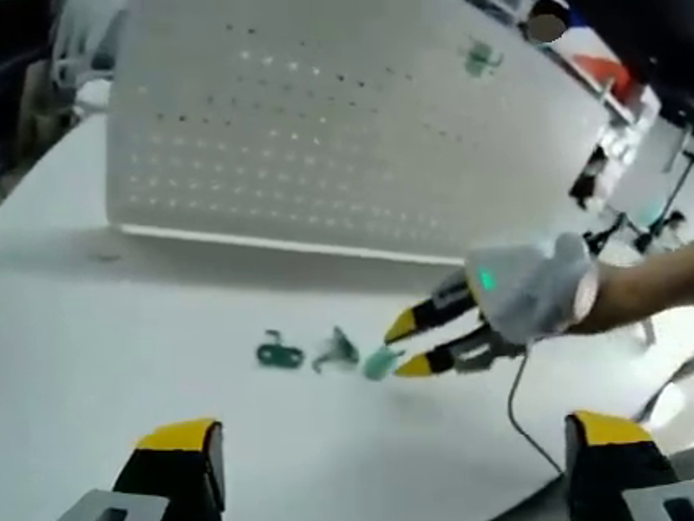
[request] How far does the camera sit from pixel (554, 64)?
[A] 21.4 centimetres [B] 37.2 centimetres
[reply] B
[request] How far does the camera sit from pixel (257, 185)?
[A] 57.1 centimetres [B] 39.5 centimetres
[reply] B
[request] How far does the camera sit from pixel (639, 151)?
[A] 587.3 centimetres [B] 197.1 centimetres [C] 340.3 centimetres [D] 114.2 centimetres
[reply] C
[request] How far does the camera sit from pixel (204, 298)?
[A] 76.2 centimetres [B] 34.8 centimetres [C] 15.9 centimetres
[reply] B
